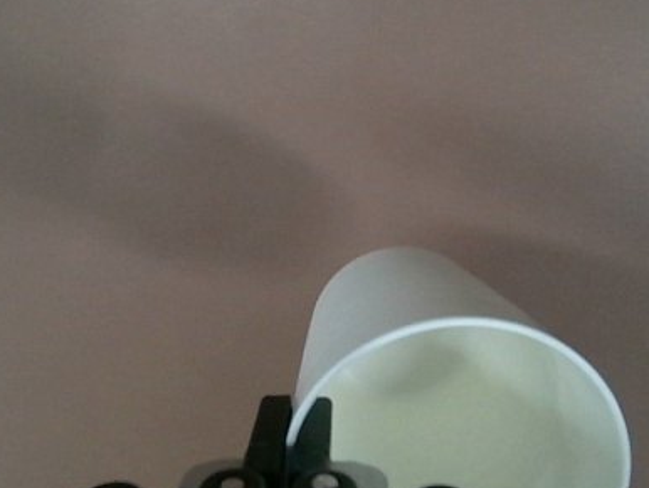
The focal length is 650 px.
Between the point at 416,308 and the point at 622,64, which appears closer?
the point at 416,308

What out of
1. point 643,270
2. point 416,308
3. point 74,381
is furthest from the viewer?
point 74,381

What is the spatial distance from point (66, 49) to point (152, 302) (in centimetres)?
12.5

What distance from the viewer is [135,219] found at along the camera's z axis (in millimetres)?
313

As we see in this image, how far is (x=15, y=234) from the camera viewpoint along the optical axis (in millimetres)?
321

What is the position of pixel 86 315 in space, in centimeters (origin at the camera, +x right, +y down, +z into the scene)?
(-12.0, 3.6, 33.2)

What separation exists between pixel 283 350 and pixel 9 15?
0.20 meters

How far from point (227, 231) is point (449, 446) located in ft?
0.49

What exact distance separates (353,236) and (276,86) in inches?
3.05

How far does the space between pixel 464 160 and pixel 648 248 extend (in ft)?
0.31

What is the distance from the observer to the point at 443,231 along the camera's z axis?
0.994 feet

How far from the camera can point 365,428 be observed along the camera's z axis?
228 millimetres

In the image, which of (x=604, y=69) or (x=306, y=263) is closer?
(x=604, y=69)

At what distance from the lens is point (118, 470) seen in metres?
0.36

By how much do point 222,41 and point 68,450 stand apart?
233 mm

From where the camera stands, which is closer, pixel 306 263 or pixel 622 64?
pixel 622 64

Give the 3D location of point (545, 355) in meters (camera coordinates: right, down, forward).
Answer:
(0.066, 0.033, 0.196)

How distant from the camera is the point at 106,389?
34.4 centimetres

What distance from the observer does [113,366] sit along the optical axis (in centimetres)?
33.9

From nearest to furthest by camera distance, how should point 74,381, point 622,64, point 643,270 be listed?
point 622,64, point 643,270, point 74,381

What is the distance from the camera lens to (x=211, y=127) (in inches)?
11.68

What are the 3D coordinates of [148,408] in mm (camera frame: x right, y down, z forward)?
(-92, 85, 346)

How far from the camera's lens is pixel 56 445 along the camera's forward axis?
0.36 metres
